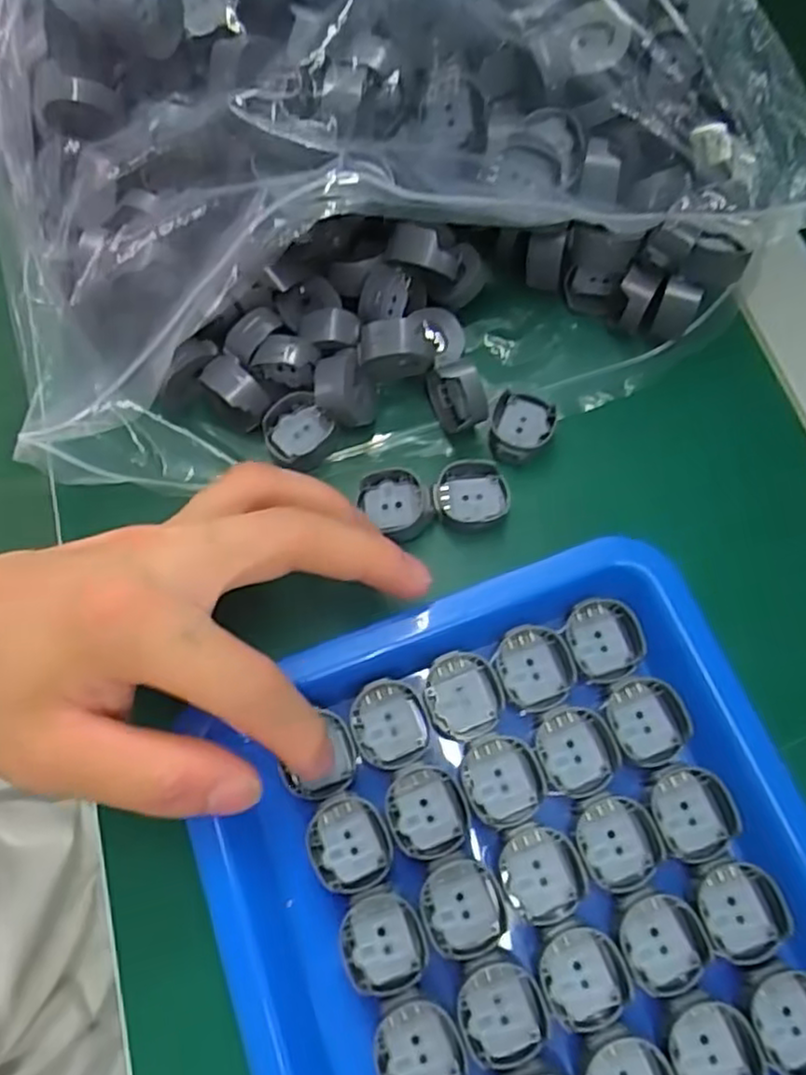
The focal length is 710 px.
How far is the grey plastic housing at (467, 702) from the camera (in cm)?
24.2
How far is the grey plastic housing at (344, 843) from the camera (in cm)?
22.7
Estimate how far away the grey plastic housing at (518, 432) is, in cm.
28.0
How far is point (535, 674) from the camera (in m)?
0.240
